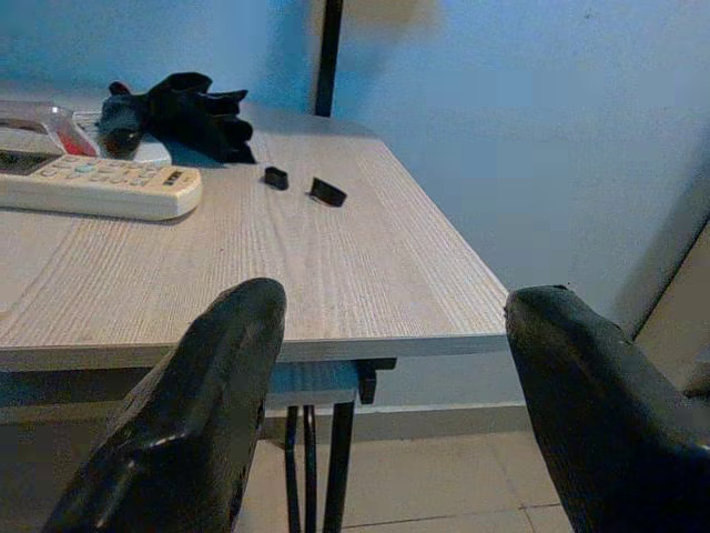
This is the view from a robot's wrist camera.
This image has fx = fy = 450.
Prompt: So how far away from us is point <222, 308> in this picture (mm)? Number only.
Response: 82

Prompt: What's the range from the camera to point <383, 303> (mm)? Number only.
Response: 264

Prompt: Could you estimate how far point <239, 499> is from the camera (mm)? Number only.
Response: 76

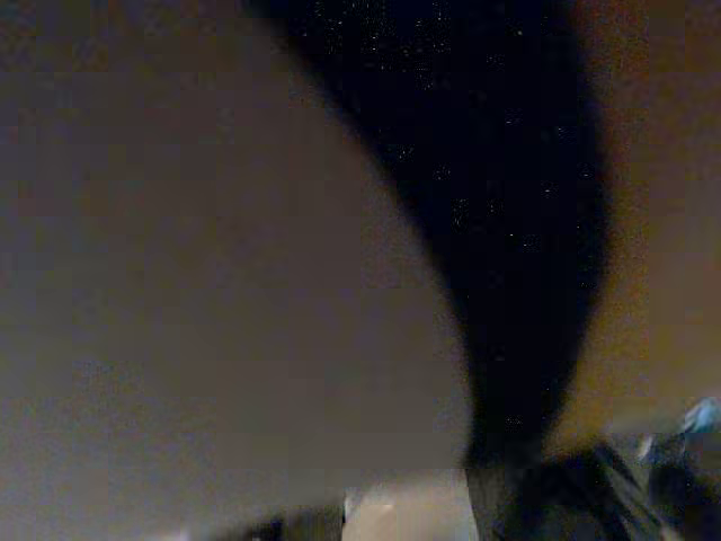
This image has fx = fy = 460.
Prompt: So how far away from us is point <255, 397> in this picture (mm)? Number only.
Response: 65

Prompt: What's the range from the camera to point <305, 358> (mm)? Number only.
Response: 65

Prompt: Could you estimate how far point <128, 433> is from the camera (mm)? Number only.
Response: 70

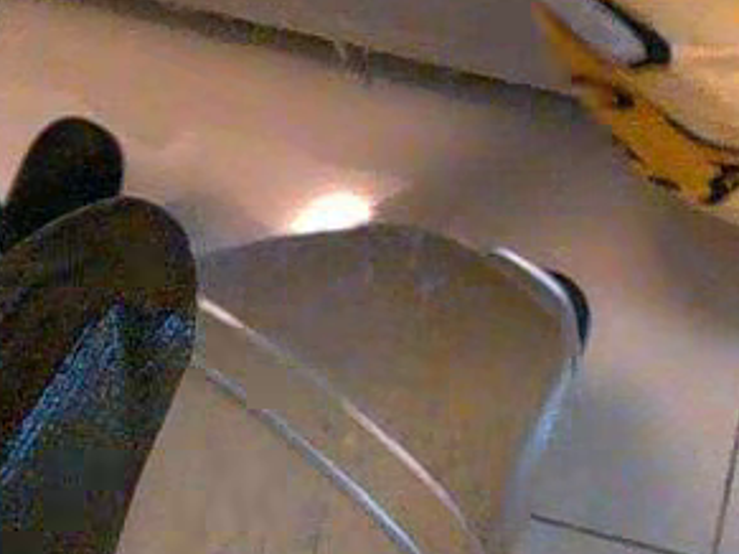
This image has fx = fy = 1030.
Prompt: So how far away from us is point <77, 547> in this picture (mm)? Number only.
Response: 81

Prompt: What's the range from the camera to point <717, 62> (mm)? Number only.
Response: 253

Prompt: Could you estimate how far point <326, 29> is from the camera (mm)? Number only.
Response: 627

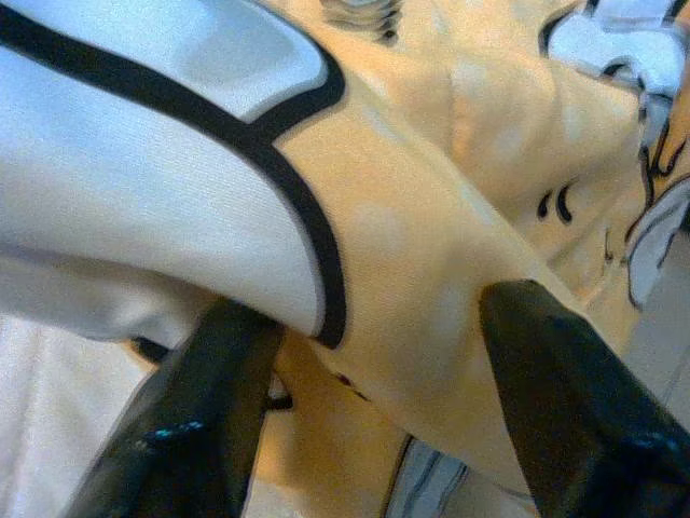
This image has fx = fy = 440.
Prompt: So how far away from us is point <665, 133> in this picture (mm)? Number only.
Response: 245

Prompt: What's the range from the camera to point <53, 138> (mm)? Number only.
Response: 58

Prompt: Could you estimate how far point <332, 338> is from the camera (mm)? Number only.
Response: 85

